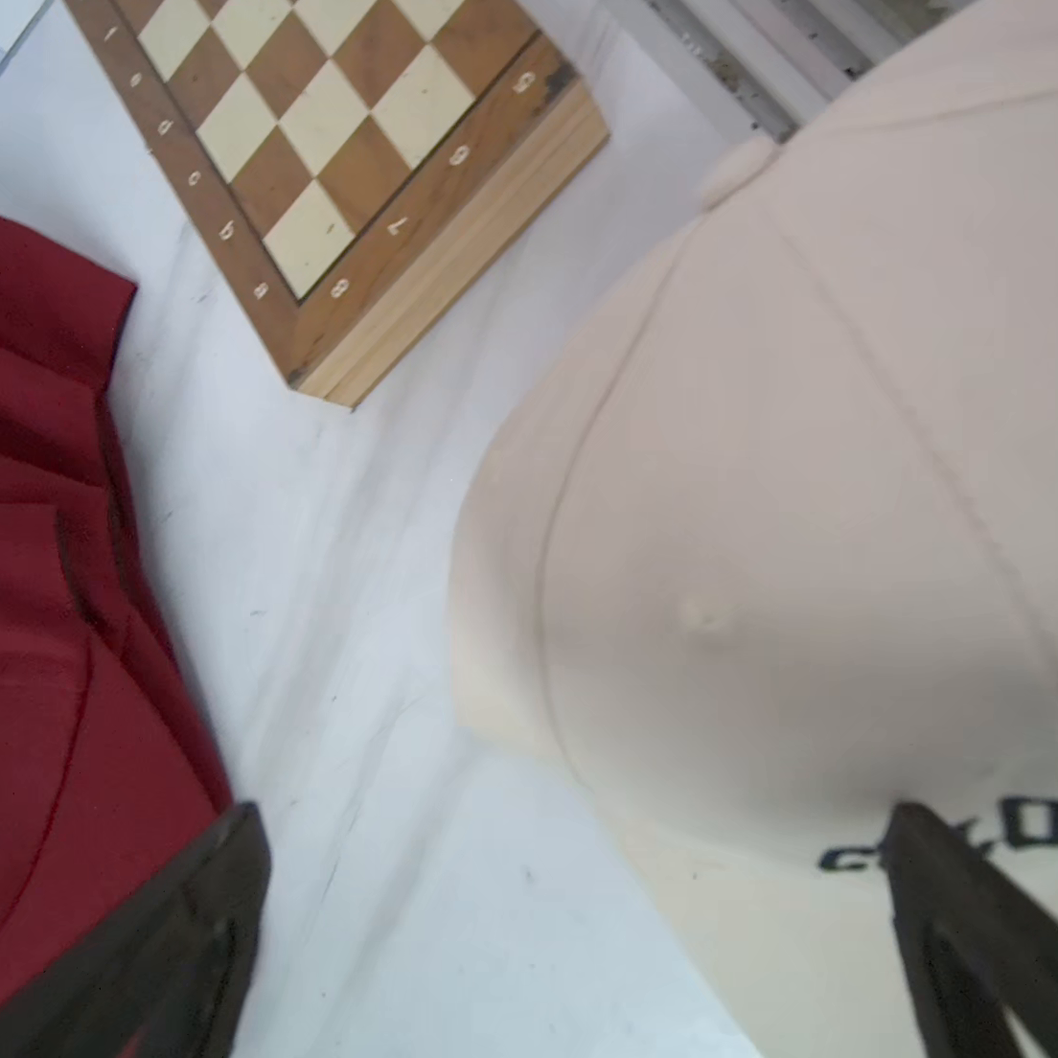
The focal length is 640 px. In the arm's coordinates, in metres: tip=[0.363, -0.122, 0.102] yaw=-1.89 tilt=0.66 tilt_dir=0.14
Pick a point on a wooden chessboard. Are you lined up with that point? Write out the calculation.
Wooden chessboard: at (356, 103)
Where the gripper would land, going straight down: (682, 714)
Gap right in the picture: about -0.091 m
Gap up in the picture: about 0.168 m
Picture right, in the arm's axes = (cos(yaw), sin(yaw)) = (cos(-1.89), sin(-1.89)) = (-0.314, -0.949)
Picture up, in the arm's axes = (-sin(yaw), cos(yaw)) = (0.949, -0.314)
Move = gap right * picture right + gap up * picture up = -0.091 * (-0.314, -0.949) + 0.168 * (0.949, -0.314) = (0.188, 0.034) m
New position = tip + move = (0.363, -0.122) + (0.188, 0.034) = (0.551, -0.088) m
Distance to move = sqrt(0.188^2 + 0.034^2) = 0.191 m
Lined up (within 0.02 m)? 0.191 >= 0.02, so no
